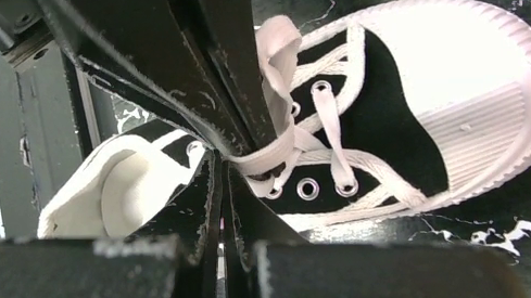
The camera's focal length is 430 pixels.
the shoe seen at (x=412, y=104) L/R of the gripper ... Right
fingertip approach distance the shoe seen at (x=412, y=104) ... 0.027 meters
